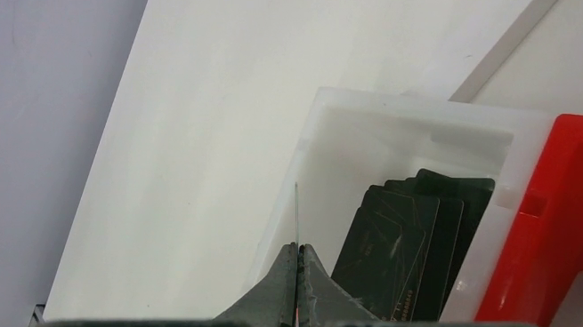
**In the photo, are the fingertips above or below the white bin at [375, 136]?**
Below.

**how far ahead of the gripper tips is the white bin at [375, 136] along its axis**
About 3.9 inches.

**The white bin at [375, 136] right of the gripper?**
yes

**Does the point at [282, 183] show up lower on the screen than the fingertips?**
No.

